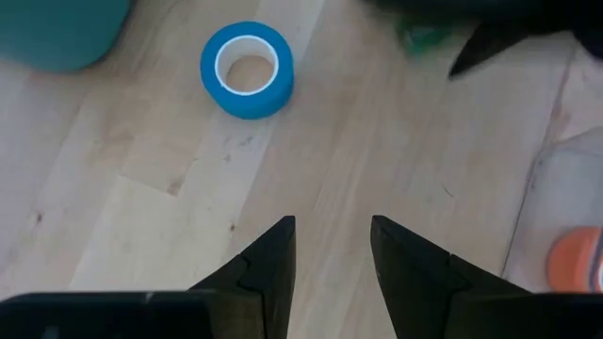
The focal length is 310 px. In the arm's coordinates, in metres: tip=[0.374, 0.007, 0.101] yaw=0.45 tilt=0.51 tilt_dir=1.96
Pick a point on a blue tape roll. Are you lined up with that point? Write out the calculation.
Blue tape roll: pixel (246, 38)
Where the gripper would land: (313, 223)
Offset right in the picture ≈ -0.047 m
Offset up in the picture ≈ 0.124 m
Picture right, in the arm's axes = (cos(yaw), sin(yaw)) = (cos(0.45), sin(0.45)) = (0.900, 0.435)
Picture up, in the arm's axes = (-sin(yaw), cos(yaw)) = (-0.435, 0.900)
Move = offset right · picture right + offset up · picture up = -0.047 · (0.900, 0.435) + 0.124 · (-0.435, 0.900) = (-0.096, 0.091) m
Target = tip + move = (0.374, 0.007) + (-0.096, 0.091) = (0.278, 0.098) m
Length of the move = √((-0.096)² + 0.091²) = 0.132 m
Lined up (within 0.02 m)? 0.132 ≥ 0.02, so no
